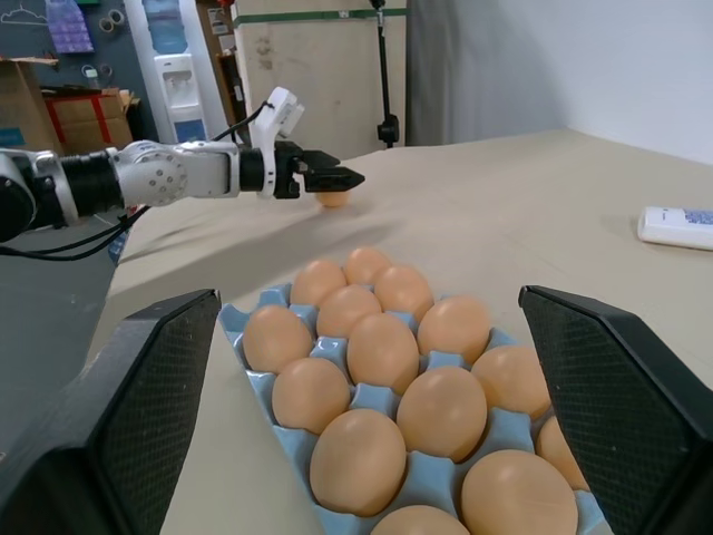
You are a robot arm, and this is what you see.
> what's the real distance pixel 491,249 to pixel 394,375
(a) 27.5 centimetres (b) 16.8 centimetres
(a)
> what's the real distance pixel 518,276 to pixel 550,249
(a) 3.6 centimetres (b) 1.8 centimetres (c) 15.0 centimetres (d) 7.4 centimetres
(d)
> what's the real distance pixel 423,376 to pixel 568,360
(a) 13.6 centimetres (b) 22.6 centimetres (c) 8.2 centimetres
(a)
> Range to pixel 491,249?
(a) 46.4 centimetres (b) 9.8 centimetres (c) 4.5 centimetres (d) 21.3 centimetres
(a)
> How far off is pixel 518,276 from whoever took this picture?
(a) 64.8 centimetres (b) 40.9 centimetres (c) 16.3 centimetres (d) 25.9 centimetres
(b)
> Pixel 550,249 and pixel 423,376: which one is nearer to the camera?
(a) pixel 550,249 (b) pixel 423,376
(b)
